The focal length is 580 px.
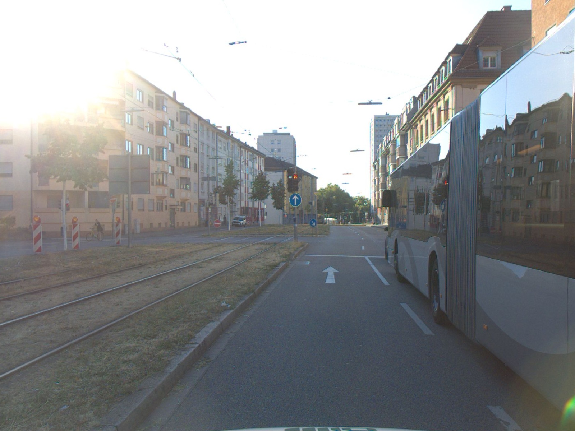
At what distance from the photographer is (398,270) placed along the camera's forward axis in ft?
48.2

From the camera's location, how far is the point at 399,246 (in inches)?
568

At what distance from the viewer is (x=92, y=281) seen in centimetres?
1404

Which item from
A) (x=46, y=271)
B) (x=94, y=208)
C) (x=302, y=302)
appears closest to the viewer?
(x=302, y=302)

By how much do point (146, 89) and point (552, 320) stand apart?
64026 millimetres

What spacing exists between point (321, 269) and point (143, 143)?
49.7 meters

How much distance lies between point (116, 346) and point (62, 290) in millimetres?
6374

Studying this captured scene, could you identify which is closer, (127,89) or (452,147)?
(452,147)

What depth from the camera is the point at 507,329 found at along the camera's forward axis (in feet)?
16.7

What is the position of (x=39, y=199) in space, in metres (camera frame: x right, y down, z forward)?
(-22.09, -1.38, 52.24)

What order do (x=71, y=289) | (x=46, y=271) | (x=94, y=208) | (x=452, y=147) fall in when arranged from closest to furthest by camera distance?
1. (x=452, y=147)
2. (x=71, y=289)
3. (x=46, y=271)
4. (x=94, y=208)

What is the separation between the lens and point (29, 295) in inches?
452

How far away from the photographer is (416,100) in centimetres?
6435

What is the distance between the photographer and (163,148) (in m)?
67.7

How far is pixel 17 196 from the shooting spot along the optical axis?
51.7 metres

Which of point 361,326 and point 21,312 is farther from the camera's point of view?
point 21,312

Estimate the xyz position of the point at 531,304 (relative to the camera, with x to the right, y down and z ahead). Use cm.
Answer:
(188, 65, 444)

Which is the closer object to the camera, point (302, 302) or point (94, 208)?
point (302, 302)

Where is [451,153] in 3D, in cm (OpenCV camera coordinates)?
(219, -79, 767)

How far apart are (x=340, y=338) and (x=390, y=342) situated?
0.65 m

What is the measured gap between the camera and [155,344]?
6400 millimetres

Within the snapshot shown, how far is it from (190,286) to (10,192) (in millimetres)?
44742

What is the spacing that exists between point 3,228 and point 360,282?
46.3m
